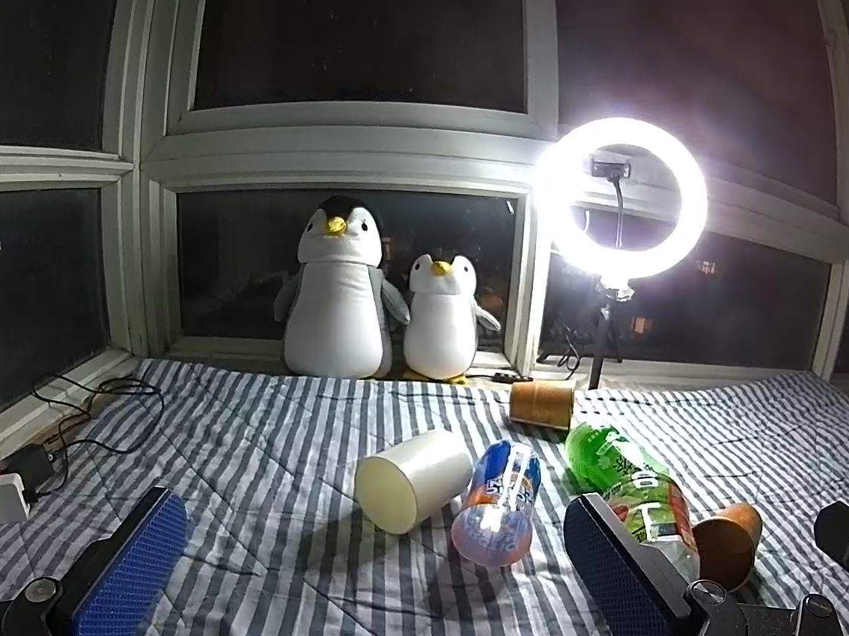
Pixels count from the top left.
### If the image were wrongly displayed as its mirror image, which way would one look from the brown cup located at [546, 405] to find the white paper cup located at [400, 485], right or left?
right

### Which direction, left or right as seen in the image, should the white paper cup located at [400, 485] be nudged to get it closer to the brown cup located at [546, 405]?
right

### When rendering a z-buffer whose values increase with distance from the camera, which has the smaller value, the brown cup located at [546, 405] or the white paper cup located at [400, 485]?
the white paper cup

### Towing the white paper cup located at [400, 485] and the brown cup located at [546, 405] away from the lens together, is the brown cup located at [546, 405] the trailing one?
no

